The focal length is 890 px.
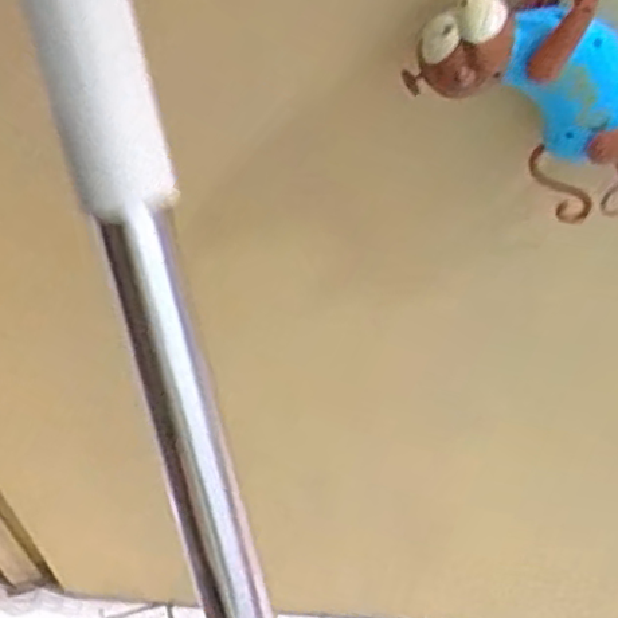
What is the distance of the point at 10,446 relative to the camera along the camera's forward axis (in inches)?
35.53

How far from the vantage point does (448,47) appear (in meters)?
0.44

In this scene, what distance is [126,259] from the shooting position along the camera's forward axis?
0.27 meters

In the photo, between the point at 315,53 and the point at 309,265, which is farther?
the point at 309,265

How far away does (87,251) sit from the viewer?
630 mm

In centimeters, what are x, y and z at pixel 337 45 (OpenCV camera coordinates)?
(1.7, -15.5, 51.9)

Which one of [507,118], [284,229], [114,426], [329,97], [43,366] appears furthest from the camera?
[114,426]

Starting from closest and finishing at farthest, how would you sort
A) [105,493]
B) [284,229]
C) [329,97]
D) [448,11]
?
[448,11], [329,97], [284,229], [105,493]

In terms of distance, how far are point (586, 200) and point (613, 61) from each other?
3.45 inches

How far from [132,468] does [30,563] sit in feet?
1.11

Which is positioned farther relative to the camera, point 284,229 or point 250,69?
point 284,229

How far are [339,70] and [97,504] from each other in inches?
25.36

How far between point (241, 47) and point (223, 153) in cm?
10.4

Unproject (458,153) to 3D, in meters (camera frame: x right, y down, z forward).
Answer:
(0.091, -0.095, 0.545)

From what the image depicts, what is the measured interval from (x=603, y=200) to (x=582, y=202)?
0.01 metres

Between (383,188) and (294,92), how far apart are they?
91 mm

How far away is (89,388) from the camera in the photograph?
783 mm

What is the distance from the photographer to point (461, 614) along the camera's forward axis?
1.11 m

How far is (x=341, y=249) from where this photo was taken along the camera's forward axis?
67.2 centimetres

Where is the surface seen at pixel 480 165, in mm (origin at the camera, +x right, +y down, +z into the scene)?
(105, -88, 547)

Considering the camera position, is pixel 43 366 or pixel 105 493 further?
pixel 105 493

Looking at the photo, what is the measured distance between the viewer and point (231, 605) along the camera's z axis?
333mm

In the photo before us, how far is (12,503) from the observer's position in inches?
39.89
